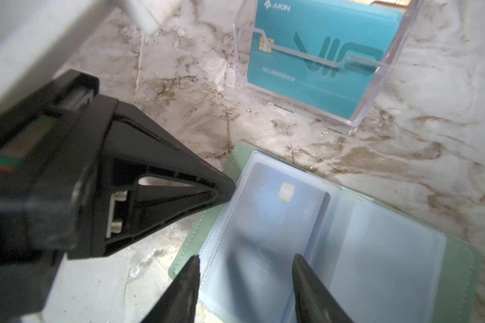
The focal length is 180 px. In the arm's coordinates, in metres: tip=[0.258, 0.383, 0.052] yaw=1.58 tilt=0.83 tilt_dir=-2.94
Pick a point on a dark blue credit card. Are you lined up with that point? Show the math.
Dark blue credit card: at (283, 220)
Where the gripper would land if lowered vertically: (252, 258)
Offset right in the picture ≈ 0.021 m
Offset up in the picture ≈ 0.022 m
Picture right, in the arm's axes = (cos(yaw), sin(yaw)) = (cos(1.58), sin(1.58)) = (-0.009, 1.000)
Picture up, in the arm's axes = (-sin(yaw), cos(yaw)) = (-1.000, -0.009)
Move = offset right × picture right + offset up × picture up = 0.021 × (-0.009, 1.000) + 0.022 × (-1.000, -0.009) = (-0.022, 0.021) m
Goal = tip + move = (0.258, 0.383) + (-0.022, 0.021) = (0.236, 0.404) m
Distance to move = √((-0.022)² + 0.021²) = 0.030 m
Lined up (within 0.02 m)? 0.030 ≥ 0.02, so no
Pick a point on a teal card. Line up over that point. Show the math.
Teal card: at (314, 56)
Where the gripper would land if lowered vertically: (252, 258)
Offset right in the picture ≈ 0.046 m
Offset up in the picture ≈ 0.110 m
Picture right, in the arm's axes = (cos(yaw), sin(yaw)) = (cos(1.58), sin(1.58)) = (-0.009, 1.000)
Picture up, in the arm's axes = (-sin(yaw), cos(yaw)) = (-1.000, -0.009)
Move = offset right × picture right + offset up × picture up = 0.046 × (-0.009, 1.000) + 0.110 × (-1.000, -0.009) = (-0.110, 0.045) m
Goal = tip + move = (0.258, 0.383) + (-0.110, 0.045) = (0.148, 0.428) m
Distance to move = √((-0.110)² + 0.045²) = 0.119 m
Lined up to begin with (within 0.02 m)? 0.119 ≥ 0.02, so no
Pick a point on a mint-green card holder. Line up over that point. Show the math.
Mint-green card holder: at (463, 268)
Where the gripper would land if lowered vertically: (252, 258)
Offset right in the picture ≈ 0.117 m
Offset up in the picture ≈ -0.003 m
Picture right, in the arm's axes = (cos(yaw), sin(yaw)) = (cos(1.58), sin(1.58)) = (-0.009, 1.000)
Picture up, in the arm's axes = (-sin(yaw), cos(yaw)) = (-1.000, -0.009)
Move = offset right × picture right + offset up × picture up = 0.117 × (-0.009, 1.000) + (-0.003) × (-1.000, -0.009) = (0.002, 0.117) m
Goal = tip + move = (0.258, 0.383) + (0.002, 0.117) = (0.260, 0.500) m
Distance to move = √(0.002² + 0.117²) = 0.117 m
Lined up to begin with (within 0.02 m)? 0.117 ≥ 0.02, so no
